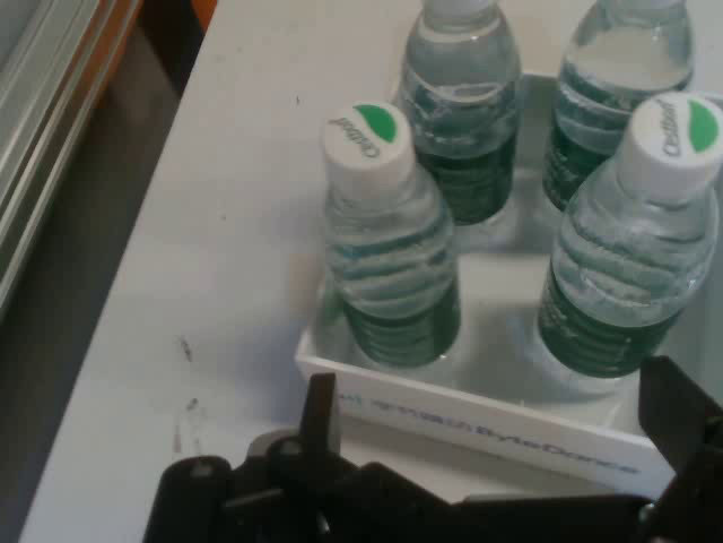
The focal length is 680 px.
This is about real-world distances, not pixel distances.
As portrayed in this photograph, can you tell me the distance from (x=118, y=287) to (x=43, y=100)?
10.25 inches

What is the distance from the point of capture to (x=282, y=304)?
0.429m

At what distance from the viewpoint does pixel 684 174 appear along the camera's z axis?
22.8 centimetres

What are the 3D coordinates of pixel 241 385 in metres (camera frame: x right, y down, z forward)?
(-0.071, 0.068, 0.403)

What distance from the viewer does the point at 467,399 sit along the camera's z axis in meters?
0.305

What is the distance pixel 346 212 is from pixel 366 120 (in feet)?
0.124

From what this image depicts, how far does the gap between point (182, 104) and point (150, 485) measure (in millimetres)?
290

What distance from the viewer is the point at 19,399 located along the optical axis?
0.690 m

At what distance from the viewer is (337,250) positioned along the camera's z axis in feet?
0.929

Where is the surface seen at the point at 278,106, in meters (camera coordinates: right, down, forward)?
(-0.063, -0.123, 0.516)

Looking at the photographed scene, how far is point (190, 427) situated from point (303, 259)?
0.409 ft

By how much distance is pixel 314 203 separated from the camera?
18.39 inches

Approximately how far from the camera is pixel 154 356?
419 mm

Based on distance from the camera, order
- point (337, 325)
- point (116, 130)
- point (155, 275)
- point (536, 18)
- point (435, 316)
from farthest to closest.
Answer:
point (116, 130) > point (536, 18) > point (155, 275) > point (337, 325) > point (435, 316)

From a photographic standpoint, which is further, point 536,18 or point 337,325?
point 536,18

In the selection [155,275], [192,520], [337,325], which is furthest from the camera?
[155,275]

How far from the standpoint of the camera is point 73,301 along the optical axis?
78.8 cm

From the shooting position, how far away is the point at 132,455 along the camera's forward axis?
39.0 cm

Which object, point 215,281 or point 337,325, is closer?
point 337,325

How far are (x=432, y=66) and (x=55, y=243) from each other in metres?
0.576

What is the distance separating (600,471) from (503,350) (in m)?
0.086

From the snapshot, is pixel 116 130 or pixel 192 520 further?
pixel 116 130

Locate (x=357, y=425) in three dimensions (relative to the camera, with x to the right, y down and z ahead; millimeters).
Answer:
(-3, 87, 382)
